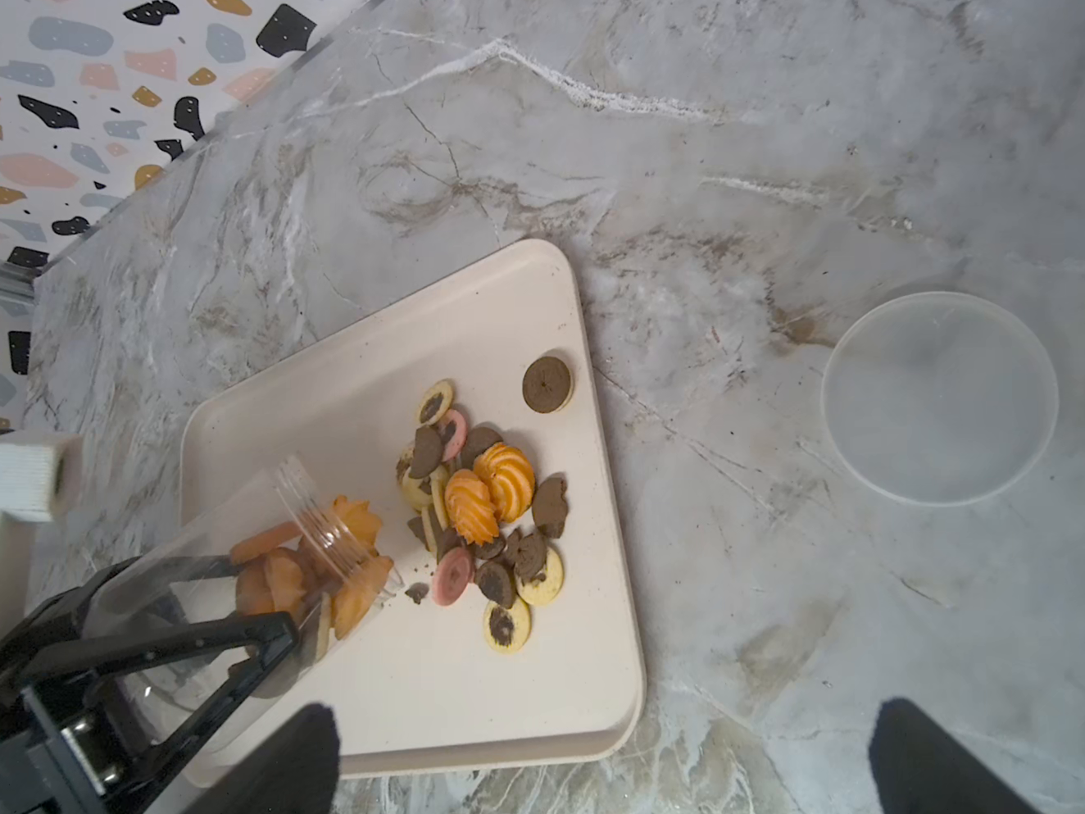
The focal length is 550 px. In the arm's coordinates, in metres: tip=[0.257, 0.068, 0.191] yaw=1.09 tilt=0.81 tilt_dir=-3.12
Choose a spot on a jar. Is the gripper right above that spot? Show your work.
Jar: at (240, 559)
Where the gripper would land: (784, 622)
Error right in the image ≈ -0.217 m
Error up in the image ≈ 0.023 m
Image right, in the arm's axes = (cos(yaw), sin(yaw)) = (cos(1.09), sin(1.09)) = (0.462, 0.887)
Image up, in the arm's axes = (-sin(yaw), cos(yaw)) = (-0.887, 0.462)
Move = error right × image right + error up × image up = -0.217 × (0.462, 0.887) + 0.023 × (-0.887, 0.462) = (-0.121, -0.182) m
New position = tip + move = (0.257, 0.068) + (-0.121, -0.182) = (0.136, -0.114) m
Distance to move = √((-0.121)² + (-0.182)²) = 0.219 m
Lined up (within 0.02 m)? 0.219 ≥ 0.02, so no
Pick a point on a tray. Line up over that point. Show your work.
Tray: at (361, 371)
Where the gripper would land: (784, 622)
Error right in the image ≈ -0.281 m
Error up in the image ≈ 0.142 m
Image right, in the arm's axes = (cos(yaw), sin(yaw)) = (cos(1.09), sin(1.09)) = (0.462, 0.887)
Image up, in the arm's axes = (-sin(yaw), cos(yaw)) = (-0.887, 0.462)
Move = error right × image right + error up × image up = -0.281 × (0.462, 0.887) + 0.142 × (-0.887, 0.462) = (-0.256, -0.184) m
New position = tip + move = (0.257, 0.068) + (-0.256, -0.184) = (0.001, -0.116) m
Distance to move = √((-0.256)² + (-0.184)²) = 0.315 m
Already lined up (within 0.02 m)? 0.315 ≥ 0.02, so no
